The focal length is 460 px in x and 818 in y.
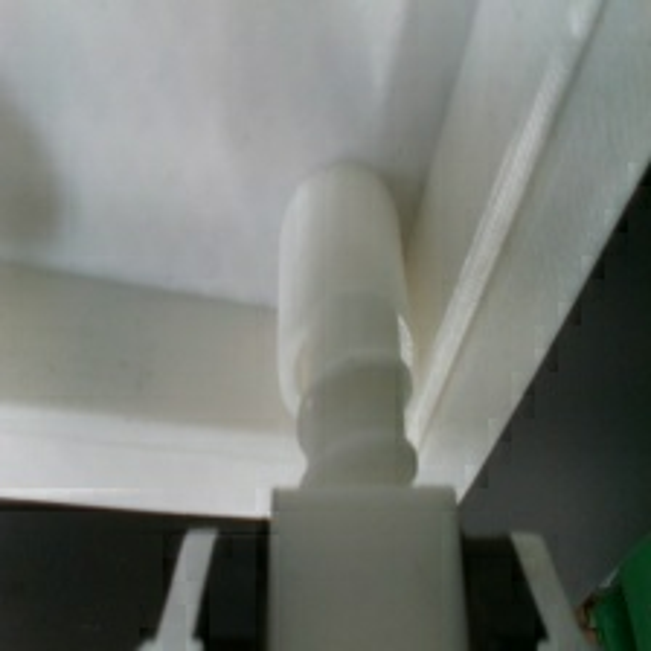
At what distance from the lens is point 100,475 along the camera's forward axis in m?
0.124

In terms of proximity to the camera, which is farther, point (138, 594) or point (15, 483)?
point (138, 594)

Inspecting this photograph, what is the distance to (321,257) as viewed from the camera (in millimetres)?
106

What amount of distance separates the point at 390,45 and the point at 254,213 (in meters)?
0.043

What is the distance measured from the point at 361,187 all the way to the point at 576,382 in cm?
10.4

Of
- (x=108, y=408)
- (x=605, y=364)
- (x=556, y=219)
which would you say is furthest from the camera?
(x=605, y=364)

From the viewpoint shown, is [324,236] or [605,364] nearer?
[324,236]

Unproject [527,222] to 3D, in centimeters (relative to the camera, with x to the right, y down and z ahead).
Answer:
(3.9, -1.1, 9.1)

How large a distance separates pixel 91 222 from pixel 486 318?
0.099 meters

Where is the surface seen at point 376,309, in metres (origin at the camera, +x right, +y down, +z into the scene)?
(0.008, -0.001, 0.082)

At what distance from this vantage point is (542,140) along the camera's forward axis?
0.271 feet

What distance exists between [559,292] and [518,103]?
0.102 ft

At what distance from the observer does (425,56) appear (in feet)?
0.340

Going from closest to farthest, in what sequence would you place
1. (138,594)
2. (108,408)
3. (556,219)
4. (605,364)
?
(556,219)
(108,408)
(605,364)
(138,594)

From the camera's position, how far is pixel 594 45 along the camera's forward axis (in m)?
0.074

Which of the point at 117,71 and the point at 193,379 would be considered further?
the point at 193,379

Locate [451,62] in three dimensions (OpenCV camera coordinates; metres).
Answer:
(0.028, -0.033, 0.105)

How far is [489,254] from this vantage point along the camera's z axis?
0.095 meters

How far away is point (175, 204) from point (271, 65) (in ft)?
0.113

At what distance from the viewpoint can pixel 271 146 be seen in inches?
4.41

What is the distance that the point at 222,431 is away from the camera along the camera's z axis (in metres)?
0.120

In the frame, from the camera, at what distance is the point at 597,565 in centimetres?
25.0

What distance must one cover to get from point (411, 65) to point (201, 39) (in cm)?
4.6
